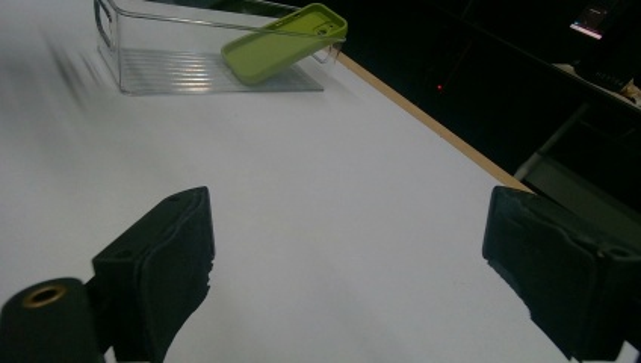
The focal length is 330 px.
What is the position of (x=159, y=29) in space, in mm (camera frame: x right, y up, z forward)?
(-139, 132, 283)

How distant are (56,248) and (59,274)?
16mm

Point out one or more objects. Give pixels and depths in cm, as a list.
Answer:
- phone [283,46]: 37.3 cm
- tray [151,71]: 31.9 cm

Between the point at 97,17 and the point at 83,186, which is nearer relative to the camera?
the point at 83,186

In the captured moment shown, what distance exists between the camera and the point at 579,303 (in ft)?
0.21

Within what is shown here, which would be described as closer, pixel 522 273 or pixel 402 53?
pixel 522 273

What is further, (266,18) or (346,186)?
(266,18)

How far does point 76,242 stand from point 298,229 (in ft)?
0.44

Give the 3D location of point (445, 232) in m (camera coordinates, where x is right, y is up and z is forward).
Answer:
(0.116, -0.047, 0.304)

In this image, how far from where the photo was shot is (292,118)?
365 millimetres

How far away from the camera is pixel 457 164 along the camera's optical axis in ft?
1.38

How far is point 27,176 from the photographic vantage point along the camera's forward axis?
20.1 centimetres

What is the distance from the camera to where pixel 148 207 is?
8.41 inches

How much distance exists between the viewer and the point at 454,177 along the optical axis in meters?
0.39

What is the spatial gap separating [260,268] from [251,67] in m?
0.25

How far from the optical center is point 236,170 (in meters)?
0.27

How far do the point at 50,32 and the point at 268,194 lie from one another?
28.8 centimetres

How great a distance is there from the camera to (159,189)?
0.23 metres
